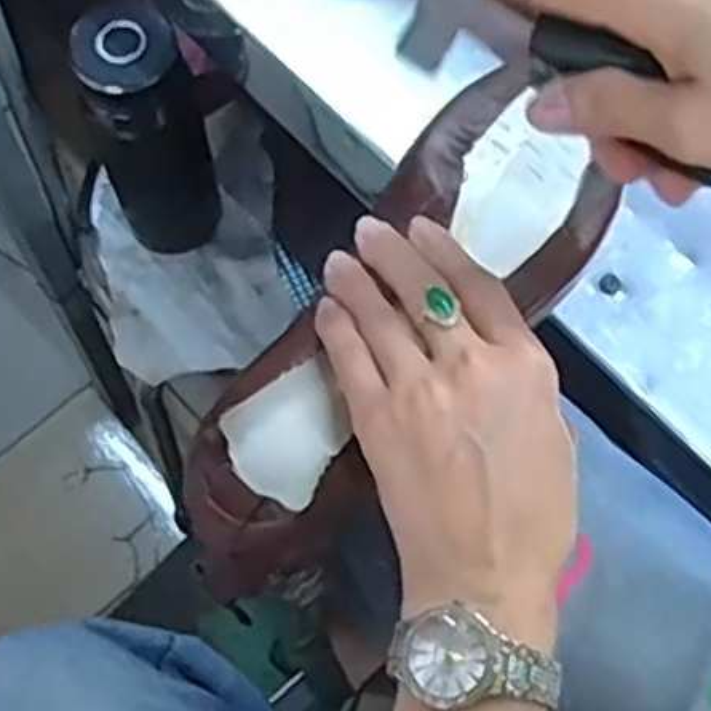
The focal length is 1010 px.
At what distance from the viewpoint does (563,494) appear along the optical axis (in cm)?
33.2

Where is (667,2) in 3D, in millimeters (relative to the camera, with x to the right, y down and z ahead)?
(93, -105, 307)

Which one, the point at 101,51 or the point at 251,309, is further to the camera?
the point at 251,309

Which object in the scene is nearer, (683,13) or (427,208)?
(683,13)

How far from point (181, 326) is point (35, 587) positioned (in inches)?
22.50

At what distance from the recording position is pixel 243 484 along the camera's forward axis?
0.362 m

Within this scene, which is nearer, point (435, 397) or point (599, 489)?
point (435, 397)

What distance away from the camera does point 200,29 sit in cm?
64.4

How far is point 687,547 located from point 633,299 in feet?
0.430

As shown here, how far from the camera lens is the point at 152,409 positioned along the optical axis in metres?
0.888

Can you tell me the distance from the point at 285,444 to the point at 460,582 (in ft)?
0.276

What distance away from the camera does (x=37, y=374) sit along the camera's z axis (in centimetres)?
129.1

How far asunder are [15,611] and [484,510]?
3.369ft

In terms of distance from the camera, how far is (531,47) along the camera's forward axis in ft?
1.124

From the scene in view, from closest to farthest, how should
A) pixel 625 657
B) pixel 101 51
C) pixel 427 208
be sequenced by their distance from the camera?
pixel 427 208, pixel 625 657, pixel 101 51

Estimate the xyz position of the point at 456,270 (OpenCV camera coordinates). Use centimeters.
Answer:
(3.7, -3.1, 37.7)

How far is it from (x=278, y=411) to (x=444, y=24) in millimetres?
147

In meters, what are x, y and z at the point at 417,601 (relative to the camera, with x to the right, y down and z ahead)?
(0.020, 0.081, 0.332)

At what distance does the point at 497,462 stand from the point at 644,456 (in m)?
0.239

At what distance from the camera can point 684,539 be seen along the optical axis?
485mm

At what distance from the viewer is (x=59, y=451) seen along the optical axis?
4.148 ft

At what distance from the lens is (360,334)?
0.361 metres

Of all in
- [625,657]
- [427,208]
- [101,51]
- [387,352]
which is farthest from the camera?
[101,51]
